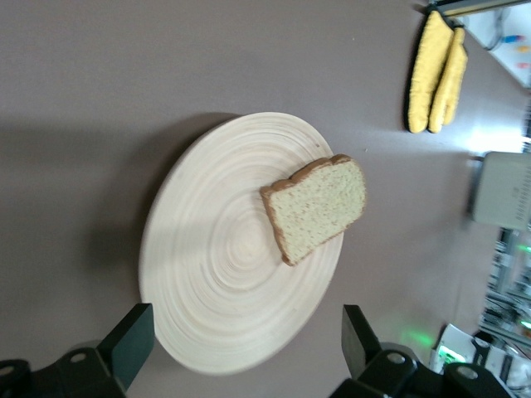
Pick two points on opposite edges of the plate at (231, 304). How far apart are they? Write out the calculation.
Actual size ≈ 29.7 cm
Edges: (198, 371), (284, 113)
Size in pixels = √((284 - 198)² + (371 - 113)²) = 272 px
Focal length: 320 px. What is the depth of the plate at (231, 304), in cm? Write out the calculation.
Depth = focal length · actual size / size in pixels = 320 · 29.7 / 272 = 34.9 cm
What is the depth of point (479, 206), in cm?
109.1
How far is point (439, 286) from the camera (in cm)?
103.8
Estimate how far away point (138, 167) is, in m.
0.30
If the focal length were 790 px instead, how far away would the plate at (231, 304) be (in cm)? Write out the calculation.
Depth = focal length · actual size / size in pixels = 790 · 29.7 / 272 = 86.3 cm
